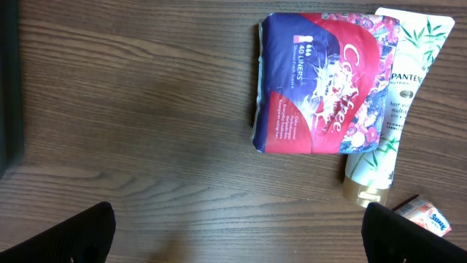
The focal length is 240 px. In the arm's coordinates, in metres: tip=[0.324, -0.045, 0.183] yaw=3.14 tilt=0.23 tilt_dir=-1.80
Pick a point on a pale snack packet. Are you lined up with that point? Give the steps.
Pale snack packet: pixel (419, 210)
Where the gripper would land: (225, 122)
Error right in the picture ≈ 0.248 m
Error up in the picture ≈ -0.111 m
Picture right, in the arm's axes = (cos(yaw), sin(yaw)) = (cos(3.14), sin(3.14)) = (-1.000, 0.002)
Picture up, in the arm's axes = (-sin(yaw), cos(yaw)) = (-0.002, -1.000)
Move = error right × picture right + error up × picture up = 0.248 × (-1.000, 0.002) + (-0.111) × (-0.002, -1.000) = (-0.248, 0.111) m
New position = tip + move = (0.324, -0.045) + (-0.248, 0.111) = (0.076, 0.066) m
Distance to move = √((-0.248)² + 0.111²) = 0.272 m
Lined up (within 0.02 m)? 0.272 ≥ 0.02, so no
